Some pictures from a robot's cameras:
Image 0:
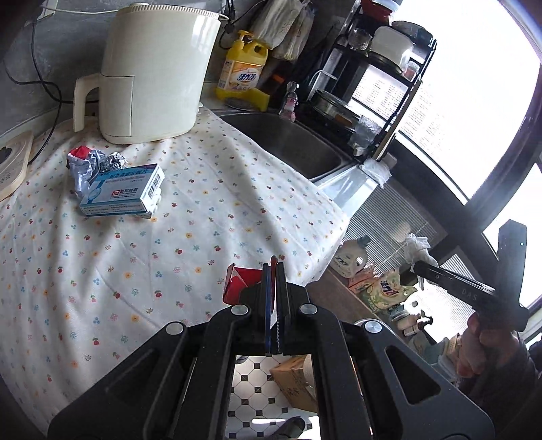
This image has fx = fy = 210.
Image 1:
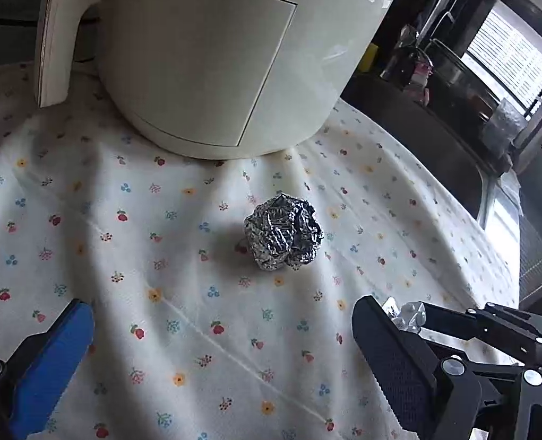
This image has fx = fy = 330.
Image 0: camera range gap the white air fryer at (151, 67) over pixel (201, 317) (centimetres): 3.7
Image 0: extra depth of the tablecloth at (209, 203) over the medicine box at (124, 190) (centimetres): 9.2
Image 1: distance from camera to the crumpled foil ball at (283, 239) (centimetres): 18.8
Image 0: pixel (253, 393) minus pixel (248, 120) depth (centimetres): 16.8
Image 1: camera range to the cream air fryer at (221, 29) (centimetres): 15.3
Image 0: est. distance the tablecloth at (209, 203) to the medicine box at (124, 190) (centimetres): 12.0
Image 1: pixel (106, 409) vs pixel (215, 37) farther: pixel (215, 37)
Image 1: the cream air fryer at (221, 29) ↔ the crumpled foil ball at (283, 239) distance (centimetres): 12.4
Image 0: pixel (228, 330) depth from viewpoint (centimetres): 6.6
